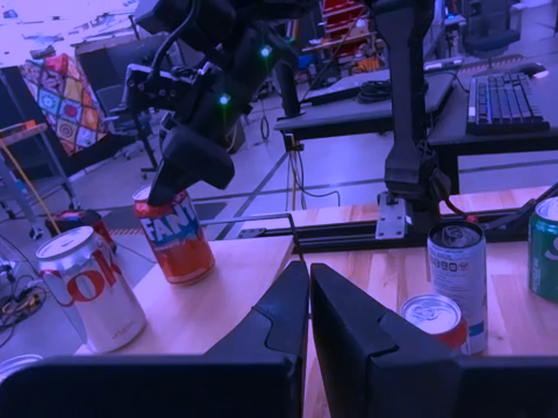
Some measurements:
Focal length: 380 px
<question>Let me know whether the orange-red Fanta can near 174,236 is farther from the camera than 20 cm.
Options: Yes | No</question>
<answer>Yes</answer>
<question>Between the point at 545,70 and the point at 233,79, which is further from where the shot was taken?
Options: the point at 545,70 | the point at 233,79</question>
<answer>the point at 545,70</answer>
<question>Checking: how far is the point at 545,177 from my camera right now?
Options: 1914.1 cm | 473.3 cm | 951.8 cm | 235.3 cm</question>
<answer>235.3 cm</answer>
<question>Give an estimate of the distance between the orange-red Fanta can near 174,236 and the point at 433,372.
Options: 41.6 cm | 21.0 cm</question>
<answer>41.6 cm</answer>
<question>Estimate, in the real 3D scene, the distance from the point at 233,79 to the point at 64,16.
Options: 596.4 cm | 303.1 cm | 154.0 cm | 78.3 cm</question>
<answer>596.4 cm</answer>
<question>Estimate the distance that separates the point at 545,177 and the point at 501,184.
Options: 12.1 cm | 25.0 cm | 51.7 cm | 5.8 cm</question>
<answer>25.0 cm</answer>
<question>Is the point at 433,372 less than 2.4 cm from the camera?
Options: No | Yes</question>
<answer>No</answer>
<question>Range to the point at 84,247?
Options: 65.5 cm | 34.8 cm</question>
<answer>34.8 cm</answer>
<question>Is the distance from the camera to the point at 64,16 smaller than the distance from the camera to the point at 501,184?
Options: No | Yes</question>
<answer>No</answer>
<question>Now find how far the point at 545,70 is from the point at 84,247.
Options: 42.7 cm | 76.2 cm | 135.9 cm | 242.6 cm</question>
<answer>135.9 cm</answer>
